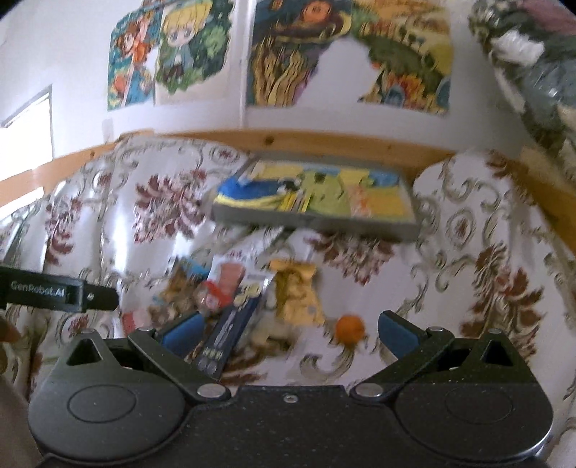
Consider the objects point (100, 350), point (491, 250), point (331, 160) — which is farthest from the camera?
point (331, 160)

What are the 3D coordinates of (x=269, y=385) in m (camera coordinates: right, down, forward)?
(-0.021, 0.134, 0.239)

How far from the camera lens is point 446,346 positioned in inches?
2.87

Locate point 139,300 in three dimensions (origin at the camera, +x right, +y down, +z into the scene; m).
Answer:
(-0.214, 0.074, 0.331)

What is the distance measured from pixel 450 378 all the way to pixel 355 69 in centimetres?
69.7

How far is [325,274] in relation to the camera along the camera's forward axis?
0.379 metres

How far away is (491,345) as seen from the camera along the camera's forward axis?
0.222 feet

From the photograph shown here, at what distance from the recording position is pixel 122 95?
2.216ft

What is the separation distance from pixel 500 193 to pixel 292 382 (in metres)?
0.405

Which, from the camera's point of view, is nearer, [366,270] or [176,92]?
[366,270]

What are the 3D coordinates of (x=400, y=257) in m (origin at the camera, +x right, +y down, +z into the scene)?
(0.164, 0.014, 0.381)

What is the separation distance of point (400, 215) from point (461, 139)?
13.60 inches

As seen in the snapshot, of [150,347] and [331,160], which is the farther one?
[331,160]

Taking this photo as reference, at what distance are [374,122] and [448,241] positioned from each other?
1.243 feet

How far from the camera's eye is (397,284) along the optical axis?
1.166ft

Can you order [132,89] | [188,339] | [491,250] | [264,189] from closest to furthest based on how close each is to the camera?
[188,339], [491,250], [264,189], [132,89]

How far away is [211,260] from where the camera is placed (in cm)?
42.6

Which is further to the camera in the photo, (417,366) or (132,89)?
(132,89)

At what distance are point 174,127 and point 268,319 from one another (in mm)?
676

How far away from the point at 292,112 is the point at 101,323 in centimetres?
62.3

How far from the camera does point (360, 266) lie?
0.373 m

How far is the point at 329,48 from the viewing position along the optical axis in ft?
1.753

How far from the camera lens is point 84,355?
0.208 ft
